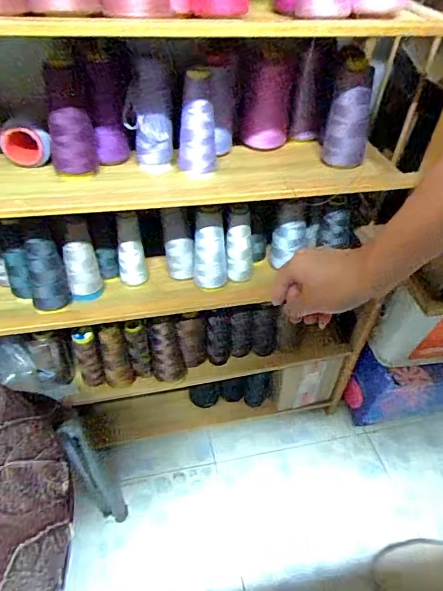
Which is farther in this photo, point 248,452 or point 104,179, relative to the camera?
point 248,452

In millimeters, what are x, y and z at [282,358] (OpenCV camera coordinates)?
(98, 100, 682)

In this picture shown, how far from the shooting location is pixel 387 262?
0.387 m

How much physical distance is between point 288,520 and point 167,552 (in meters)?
0.193

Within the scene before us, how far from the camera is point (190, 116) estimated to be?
1.431 ft

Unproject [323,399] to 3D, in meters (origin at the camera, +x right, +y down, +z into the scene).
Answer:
(0.186, 0.189, 0.782)

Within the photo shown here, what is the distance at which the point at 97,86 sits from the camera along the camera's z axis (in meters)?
0.424

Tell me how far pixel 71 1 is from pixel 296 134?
11.62 inches

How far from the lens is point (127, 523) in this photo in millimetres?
662

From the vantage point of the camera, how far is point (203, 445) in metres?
0.781

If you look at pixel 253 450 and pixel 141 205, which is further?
pixel 253 450

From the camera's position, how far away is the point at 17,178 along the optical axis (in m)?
0.447

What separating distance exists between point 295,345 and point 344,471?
25.5 centimetres

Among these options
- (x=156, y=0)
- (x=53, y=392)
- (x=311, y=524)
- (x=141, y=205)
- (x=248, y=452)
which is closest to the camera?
(x=156, y=0)

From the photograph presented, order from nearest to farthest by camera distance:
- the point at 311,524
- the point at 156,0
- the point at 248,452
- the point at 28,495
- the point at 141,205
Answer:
the point at 28,495 < the point at 156,0 < the point at 141,205 < the point at 311,524 < the point at 248,452

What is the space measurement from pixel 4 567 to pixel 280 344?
19.69 inches

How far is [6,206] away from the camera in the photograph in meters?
0.399

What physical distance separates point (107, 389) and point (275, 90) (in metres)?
0.458

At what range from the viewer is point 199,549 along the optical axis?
65.0cm

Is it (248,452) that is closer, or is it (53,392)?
(53,392)

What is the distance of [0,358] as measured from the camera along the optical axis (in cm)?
56.0

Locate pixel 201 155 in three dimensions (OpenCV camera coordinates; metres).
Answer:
(-0.022, -0.149, 0.456)

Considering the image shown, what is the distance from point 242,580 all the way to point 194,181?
0.559m
